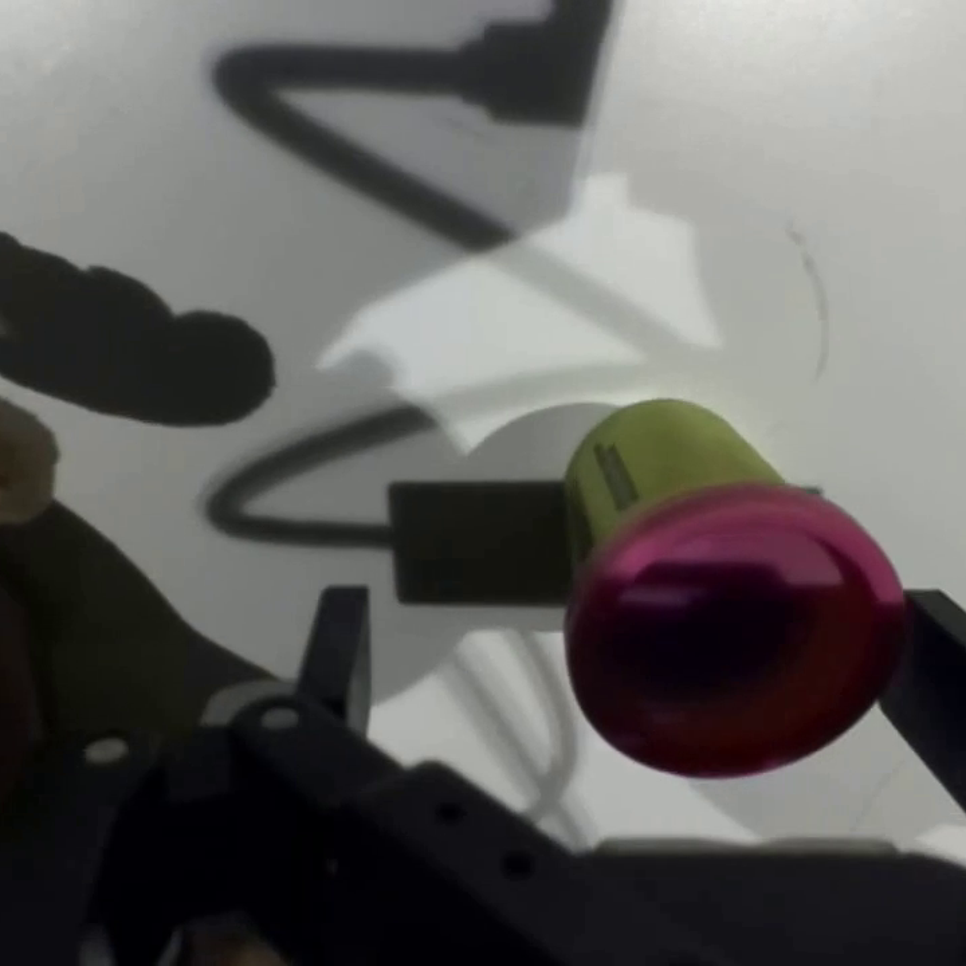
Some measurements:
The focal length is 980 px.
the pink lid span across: 0.05 m
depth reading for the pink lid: 0.15 m
